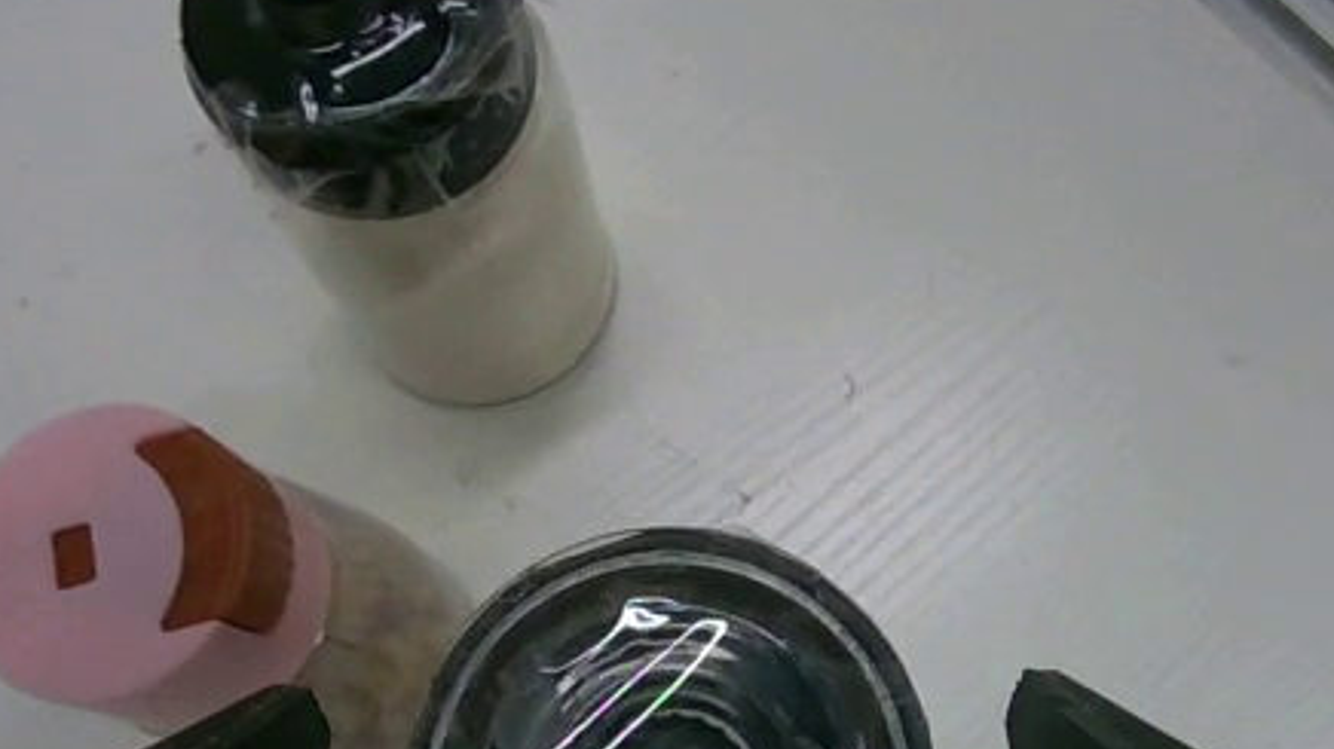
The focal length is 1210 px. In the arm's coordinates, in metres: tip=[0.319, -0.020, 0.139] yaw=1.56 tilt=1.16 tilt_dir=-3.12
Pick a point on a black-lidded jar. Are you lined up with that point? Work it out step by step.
Black-lidded jar: at (368, 53)
Going straight down, the gripper lands at: (662, 707)
Offset right in the picture ~ -0.047 m
Offset up in the picture ~ 0.105 m
Picture right, in the arm's axes = (cos(yaw), sin(yaw)) = (cos(1.56), sin(1.56)) = (0.011, 1.000)
Picture up, in the arm's axes = (-sin(yaw), cos(yaw)) = (-1.000, 0.011)
Move = offset right * picture right + offset up * picture up = -0.047 * (0.011, 1.000) + 0.105 * (-1.000, 0.011) = (-0.106, -0.046) m
Goal = tip + move = (0.319, -0.020) + (-0.106, -0.046) = (0.213, -0.066) m
Distance to move = sqrt((-0.106)**2 + (-0.046)**2) = 0.116 m
Lined up (within 0.02 m)? 0.116 >= 0.02, so no
